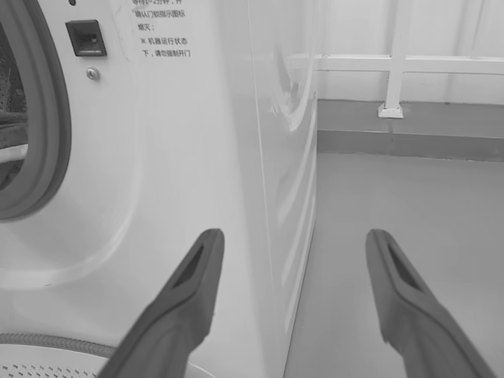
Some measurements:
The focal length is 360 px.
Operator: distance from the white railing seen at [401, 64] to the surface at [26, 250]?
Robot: 87.4 cm
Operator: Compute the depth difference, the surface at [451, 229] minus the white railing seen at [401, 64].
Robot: -19.0 cm
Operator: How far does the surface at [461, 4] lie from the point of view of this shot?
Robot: 82.8 cm
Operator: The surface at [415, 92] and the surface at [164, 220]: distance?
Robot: 97.3 cm
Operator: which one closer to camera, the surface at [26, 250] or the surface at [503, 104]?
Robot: the surface at [26, 250]
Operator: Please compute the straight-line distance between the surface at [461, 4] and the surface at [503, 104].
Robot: 33.2 cm
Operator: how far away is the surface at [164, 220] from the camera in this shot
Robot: 27.0 cm
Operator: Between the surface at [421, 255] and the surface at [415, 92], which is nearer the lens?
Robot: the surface at [421, 255]
